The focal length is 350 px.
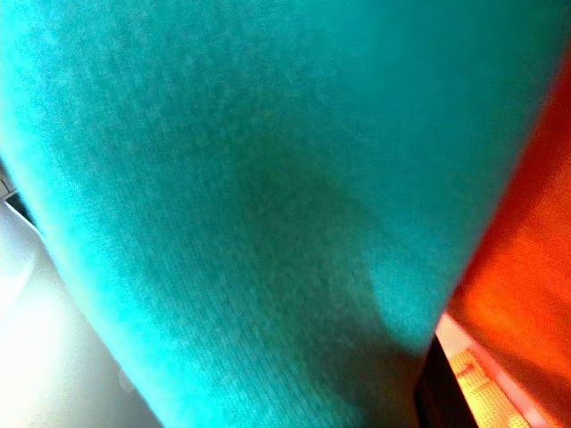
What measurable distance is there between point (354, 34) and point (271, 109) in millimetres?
17

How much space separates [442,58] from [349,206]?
28 mm

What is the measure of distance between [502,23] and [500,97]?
0.012 m

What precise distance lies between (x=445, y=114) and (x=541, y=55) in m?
0.018

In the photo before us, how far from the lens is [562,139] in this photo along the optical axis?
2.40 inches

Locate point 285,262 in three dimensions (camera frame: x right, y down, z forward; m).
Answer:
(0.001, 0.008, 0.058)

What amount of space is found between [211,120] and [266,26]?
1.7 cm

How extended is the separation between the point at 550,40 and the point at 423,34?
23mm

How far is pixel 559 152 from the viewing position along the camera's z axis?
2.43 inches

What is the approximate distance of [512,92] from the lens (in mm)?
60

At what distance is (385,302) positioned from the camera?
62mm

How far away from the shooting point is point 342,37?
0.054 meters

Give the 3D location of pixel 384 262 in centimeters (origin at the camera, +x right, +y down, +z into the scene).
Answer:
(1.8, 0.9, 6.2)

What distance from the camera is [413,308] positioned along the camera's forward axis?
0.064 m

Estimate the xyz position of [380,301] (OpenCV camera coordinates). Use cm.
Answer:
(1.8, 1.6, 6.2)

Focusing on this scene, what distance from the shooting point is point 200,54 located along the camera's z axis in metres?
0.054

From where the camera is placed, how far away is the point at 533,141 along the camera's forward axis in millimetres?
64

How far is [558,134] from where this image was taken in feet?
0.201
